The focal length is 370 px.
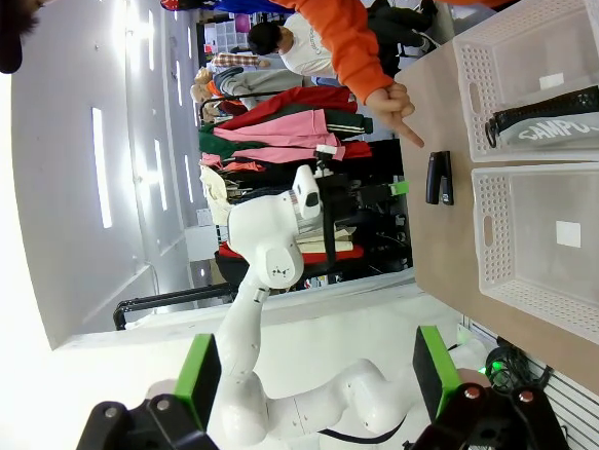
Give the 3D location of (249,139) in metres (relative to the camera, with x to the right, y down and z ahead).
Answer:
(-0.252, -0.426, 1.811)

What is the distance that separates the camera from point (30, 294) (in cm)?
168.0

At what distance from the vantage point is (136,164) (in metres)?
4.015

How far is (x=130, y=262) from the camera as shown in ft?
11.279

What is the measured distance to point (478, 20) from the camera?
1.567 m

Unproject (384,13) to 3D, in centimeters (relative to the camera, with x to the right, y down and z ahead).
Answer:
(43.6, -111.2, 170.8)

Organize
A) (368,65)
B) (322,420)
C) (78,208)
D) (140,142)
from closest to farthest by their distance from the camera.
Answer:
(368,65), (322,420), (78,208), (140,142)

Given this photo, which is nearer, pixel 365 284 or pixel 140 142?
pixel 365 284

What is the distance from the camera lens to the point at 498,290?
1.819 feet

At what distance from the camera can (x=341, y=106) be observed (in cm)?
189.3

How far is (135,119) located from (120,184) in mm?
1053

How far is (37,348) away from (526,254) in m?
2.327

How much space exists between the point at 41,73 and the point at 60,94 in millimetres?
301

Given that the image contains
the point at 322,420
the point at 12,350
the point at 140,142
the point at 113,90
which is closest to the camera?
the point at 322,420

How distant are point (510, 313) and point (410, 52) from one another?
76.25 inches

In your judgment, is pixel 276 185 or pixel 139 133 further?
pixel 139 133

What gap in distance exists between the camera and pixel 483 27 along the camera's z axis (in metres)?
0.468

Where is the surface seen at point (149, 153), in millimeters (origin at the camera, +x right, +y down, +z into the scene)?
(-1959, -932, 4546)

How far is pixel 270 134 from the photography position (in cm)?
179.8

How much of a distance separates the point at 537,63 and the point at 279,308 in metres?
1.934

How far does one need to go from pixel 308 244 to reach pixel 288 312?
1.356 ft

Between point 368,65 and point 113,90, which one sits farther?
point 113,90

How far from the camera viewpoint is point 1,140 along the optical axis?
5.170ft
